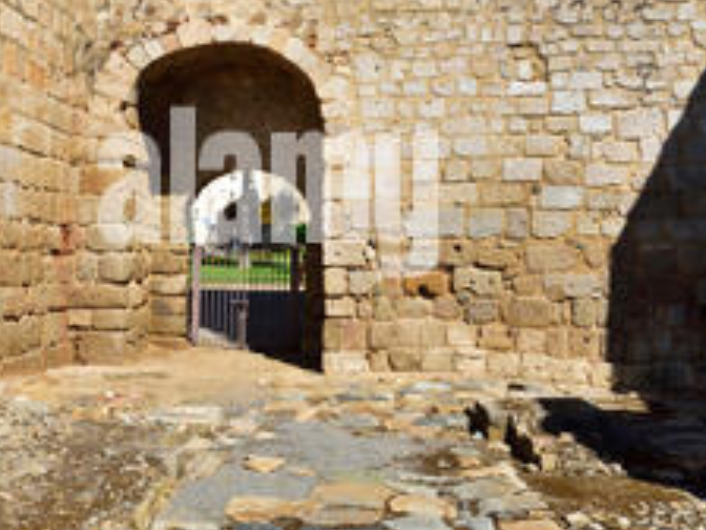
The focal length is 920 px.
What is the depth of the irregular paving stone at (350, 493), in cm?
416.8
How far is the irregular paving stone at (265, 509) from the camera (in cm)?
390.6
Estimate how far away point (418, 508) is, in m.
3.961
